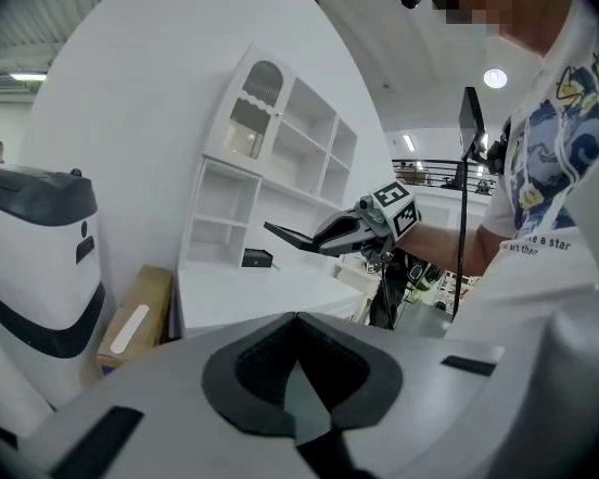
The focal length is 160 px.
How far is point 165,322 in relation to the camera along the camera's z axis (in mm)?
485

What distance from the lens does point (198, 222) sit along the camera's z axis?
82.5 centimetres

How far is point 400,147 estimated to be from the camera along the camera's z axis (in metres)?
3.976

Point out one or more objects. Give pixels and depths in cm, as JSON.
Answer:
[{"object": "shelves", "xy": [278, 149], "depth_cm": 95.2}]

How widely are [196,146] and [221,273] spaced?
658 mm

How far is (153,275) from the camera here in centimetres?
61.2

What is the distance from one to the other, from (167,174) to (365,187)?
1.763 metres

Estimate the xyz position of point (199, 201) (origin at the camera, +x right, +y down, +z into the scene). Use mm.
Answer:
(-534, -199, 776)

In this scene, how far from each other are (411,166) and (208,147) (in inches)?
205.02

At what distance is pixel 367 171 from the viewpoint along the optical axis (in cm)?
166.0

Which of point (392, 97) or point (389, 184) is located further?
point (392, 97)

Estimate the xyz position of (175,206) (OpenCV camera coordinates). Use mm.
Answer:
(-630, -161, 702)

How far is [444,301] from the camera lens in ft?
10.233

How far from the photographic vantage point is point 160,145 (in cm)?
57.4

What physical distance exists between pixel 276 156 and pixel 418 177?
4.640 meters

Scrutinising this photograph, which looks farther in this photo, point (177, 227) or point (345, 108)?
point (345, 108)

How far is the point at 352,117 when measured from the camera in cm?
131.9

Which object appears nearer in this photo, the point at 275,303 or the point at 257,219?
the point at 275,303
